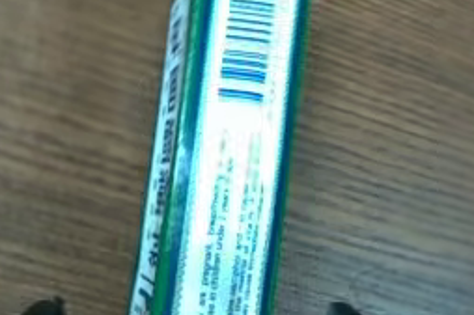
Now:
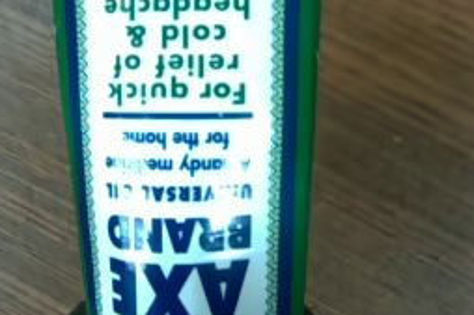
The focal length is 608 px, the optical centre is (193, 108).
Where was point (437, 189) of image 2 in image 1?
[311, 288]
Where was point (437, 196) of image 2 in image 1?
[312, 295]
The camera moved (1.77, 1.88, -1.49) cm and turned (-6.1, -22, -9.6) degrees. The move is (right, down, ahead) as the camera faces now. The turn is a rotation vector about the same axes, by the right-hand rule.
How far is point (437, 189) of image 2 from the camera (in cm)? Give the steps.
Same point in image 1: (311, 288)
Lens distortion: small
Corrected for the turn = (311, 288) rotated by (6.1, 22, 9.6) degrees = (545, 281)
Parallax in x = 545 - 437 = 108 px
Pixels from centre = 545 - 193 = 352 px
Depth = (focal length · move right - pixels from centre · move ahead) / parallax = (608 · 1.77 - 352 · (-1.49)) / 108 = (1076.16 - (-524.48)) / 108 = 1600.64 / 108 = 14.8 cm
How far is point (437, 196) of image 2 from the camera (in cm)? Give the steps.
Same point in image 1: (312, 295)
Lens distortion: small
Corrected for the turn = (312, 295) rotated by (6.1, 22, 9.6) degrees = (545, 289)
Parallax in x = 545 - 437 = 108 px
Pixels from centre = 545 - 193 = 352 px
Depth = (focal length · move right - pixels from centre · move ahead) / parallax = (608 · 1.77 - 352 · (-1.49)) / 108 = (1076.16 - (-524.48)) / 108 = 1600.64 / 108 = 14.8 cm
